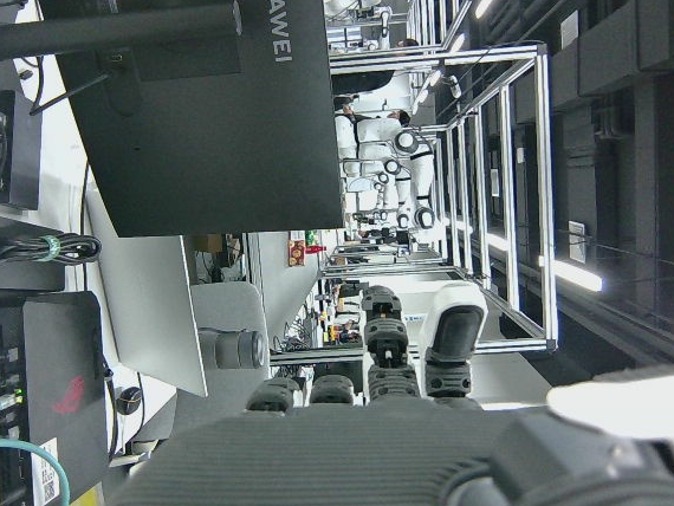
For this image, is the camera closer to the spot at (466, 462) or not, when compared with the spot at (125, 52)?
(a) Yes (b) No

a

For this image, is the camera closer to the spot at (99, 150) or not, when compared with the spot at (144, 403)?
(a) No (b) Yes

b

For this image, is the camera closer to the spot at (377, 466) or not, when compared with the spot at (328, 162)?
(a) No (b) Yes

b

How far does the spot at (393, 322) lie from the point of view of this shot?
(a) 117 mm (b) 202 mm

b

Measure how far the spot at (125, 52) and the spot at (377, 466) are from each other.
(a) 654 mm (b) 1336 mm (c) 320 mm (d) 156 mm

a

